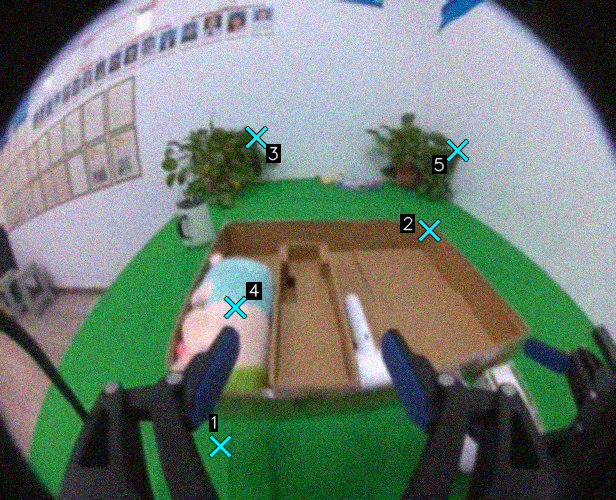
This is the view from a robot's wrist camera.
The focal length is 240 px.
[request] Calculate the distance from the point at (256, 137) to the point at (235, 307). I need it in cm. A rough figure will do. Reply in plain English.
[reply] I'd say 110 cm.
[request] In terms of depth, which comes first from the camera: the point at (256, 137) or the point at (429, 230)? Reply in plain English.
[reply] The point at (429, 230).
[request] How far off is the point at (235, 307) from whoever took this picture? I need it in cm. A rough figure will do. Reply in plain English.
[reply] Somewhere near 23 cm.
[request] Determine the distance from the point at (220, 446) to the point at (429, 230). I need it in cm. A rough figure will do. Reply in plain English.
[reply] ~54 cm
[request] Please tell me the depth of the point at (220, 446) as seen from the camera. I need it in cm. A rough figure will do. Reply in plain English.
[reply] Estimated at 18 cm.
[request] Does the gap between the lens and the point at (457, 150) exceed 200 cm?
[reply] nope
